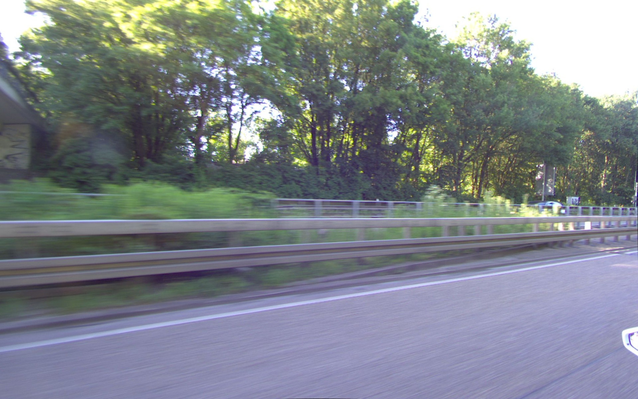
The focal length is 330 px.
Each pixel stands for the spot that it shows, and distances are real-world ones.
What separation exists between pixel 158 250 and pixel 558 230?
11.5m

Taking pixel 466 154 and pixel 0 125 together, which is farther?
pixel 466 154

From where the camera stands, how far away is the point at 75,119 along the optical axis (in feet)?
59.4

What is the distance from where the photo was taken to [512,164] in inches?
1626

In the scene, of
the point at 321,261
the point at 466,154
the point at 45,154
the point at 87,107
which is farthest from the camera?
the point at 466,154

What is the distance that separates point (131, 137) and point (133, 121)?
659 cm

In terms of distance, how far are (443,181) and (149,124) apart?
1104 inches

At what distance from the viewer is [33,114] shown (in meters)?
20.3

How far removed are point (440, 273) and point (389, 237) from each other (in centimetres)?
133

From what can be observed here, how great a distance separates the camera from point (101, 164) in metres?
20.4

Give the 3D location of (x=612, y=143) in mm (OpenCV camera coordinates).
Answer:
(48367, -9377, 54417)

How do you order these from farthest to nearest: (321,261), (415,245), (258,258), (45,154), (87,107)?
(45,154) → (87,107) → (415,245) → (321,261) → (258,258)

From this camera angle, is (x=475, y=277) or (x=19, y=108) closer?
(x=475, y=277)

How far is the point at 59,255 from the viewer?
4333 millimetres

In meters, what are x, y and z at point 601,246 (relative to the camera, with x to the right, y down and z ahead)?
(9.90, 1.50, 11.58)

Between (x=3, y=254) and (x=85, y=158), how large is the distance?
17806 millimetres

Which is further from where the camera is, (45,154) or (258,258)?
(45,154)

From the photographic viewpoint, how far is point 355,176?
28196mm

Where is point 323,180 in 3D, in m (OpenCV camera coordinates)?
(0.21, -1.72, 27.28)

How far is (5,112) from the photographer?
62.5 feet

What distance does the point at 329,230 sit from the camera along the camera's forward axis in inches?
292

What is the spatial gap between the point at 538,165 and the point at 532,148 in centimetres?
1024

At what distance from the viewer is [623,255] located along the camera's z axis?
1001 centimetres
